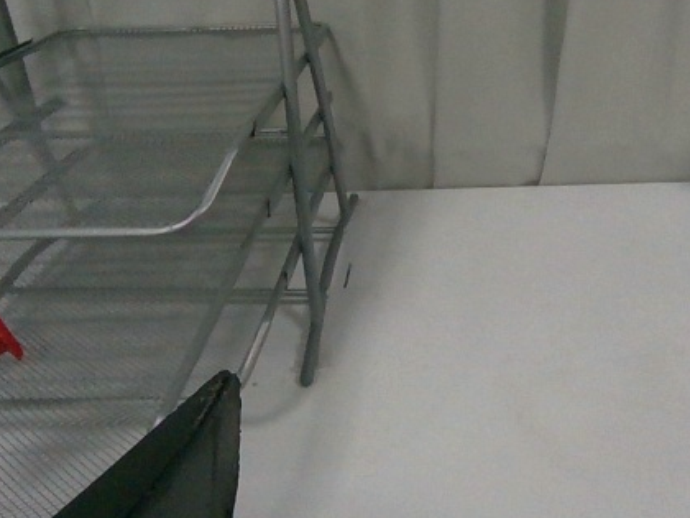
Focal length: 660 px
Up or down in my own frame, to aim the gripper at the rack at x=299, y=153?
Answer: down
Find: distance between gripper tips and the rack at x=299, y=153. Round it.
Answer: about 0.35 meters
